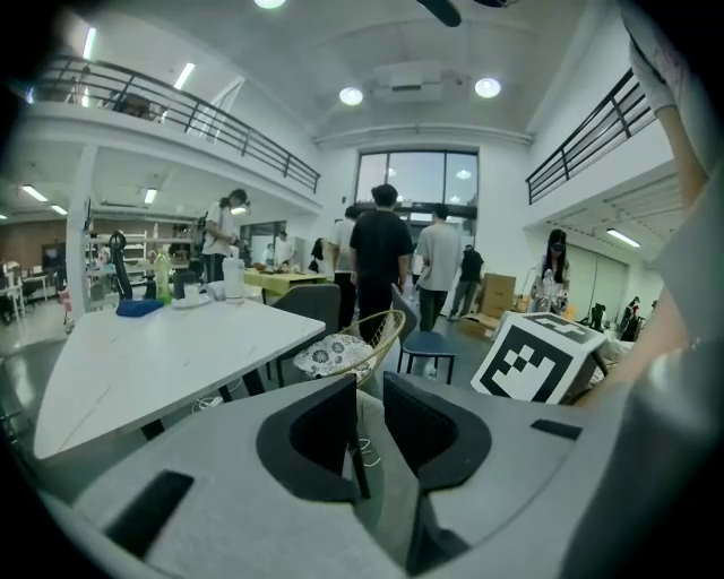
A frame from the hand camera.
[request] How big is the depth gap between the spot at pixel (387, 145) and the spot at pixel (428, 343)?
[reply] 2.75 m.
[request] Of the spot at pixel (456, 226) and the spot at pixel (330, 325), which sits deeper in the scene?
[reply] The spot at pixel (456, 226).
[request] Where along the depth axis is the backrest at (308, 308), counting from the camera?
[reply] 0.80 m.
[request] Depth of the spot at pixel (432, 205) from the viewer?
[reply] 4.10 m.
